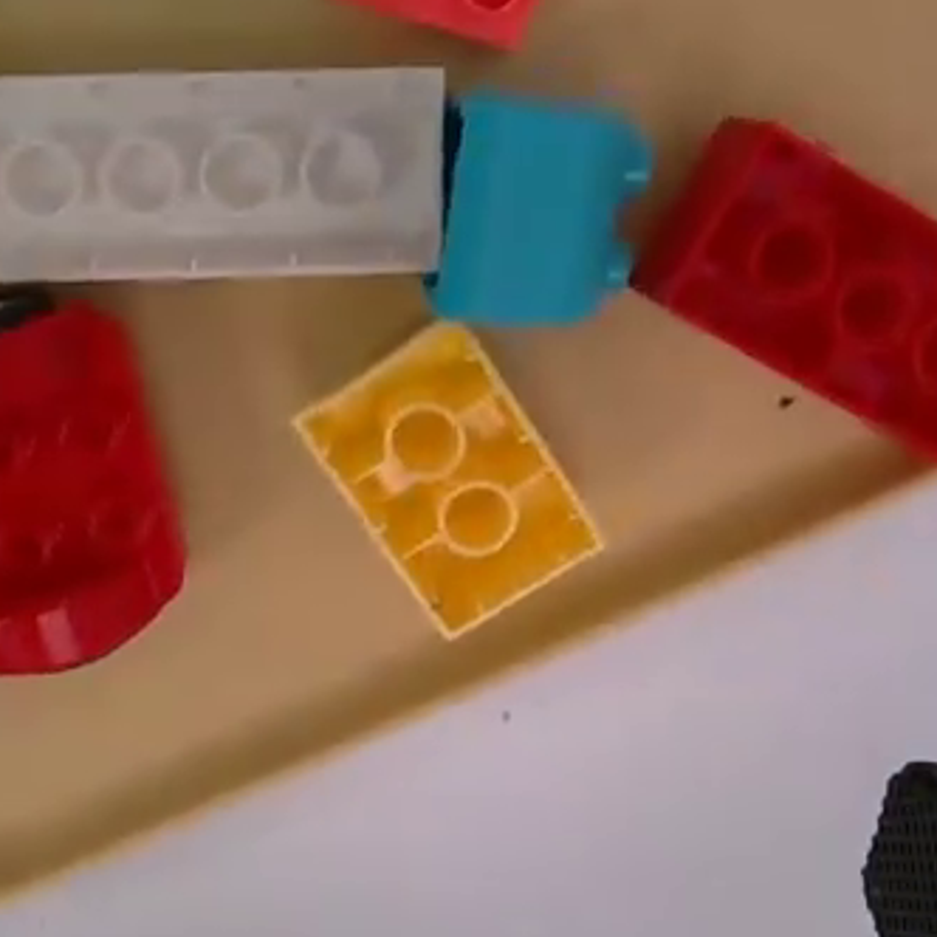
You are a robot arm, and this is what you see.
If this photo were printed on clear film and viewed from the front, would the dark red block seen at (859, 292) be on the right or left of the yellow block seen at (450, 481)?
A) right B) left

A

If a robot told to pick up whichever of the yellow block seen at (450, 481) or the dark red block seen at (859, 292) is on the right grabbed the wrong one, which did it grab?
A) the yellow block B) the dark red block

A

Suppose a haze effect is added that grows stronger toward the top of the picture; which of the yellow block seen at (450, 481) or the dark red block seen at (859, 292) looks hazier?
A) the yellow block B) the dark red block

B

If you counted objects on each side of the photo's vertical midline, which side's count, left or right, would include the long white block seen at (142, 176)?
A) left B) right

A

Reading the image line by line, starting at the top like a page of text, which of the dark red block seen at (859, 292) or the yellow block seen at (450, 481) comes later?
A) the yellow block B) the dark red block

A

